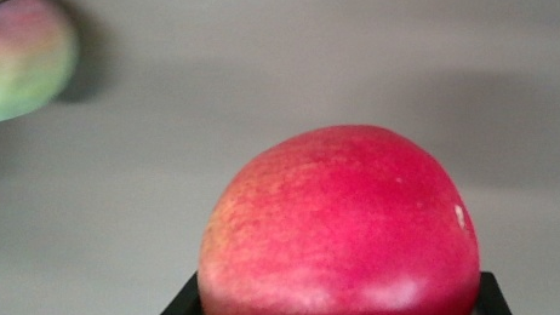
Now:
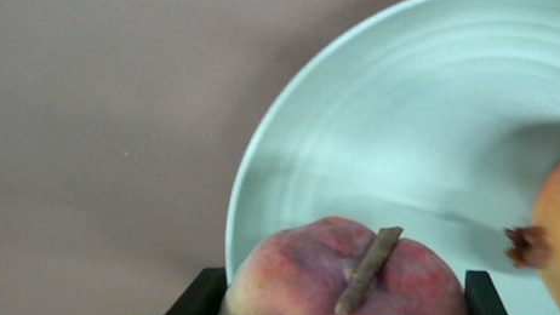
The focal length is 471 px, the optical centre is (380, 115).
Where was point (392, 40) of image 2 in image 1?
out of view
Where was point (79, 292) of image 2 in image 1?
out of view
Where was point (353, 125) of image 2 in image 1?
out of view
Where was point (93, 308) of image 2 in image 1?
out of view
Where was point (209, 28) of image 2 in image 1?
out of view
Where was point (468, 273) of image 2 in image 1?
on the gripper
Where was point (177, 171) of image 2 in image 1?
out of view
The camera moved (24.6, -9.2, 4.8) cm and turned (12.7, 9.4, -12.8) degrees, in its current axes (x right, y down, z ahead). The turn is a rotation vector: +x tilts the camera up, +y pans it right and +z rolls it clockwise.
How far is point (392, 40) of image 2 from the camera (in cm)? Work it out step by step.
Match in image 1: out of view, so can't triangulate
Estimated depth ≈ 18.4 cm
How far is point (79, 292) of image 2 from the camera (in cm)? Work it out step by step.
Match in image 1: out of view, so can't triangulate
Estimated depth ≈ 22.2 cm
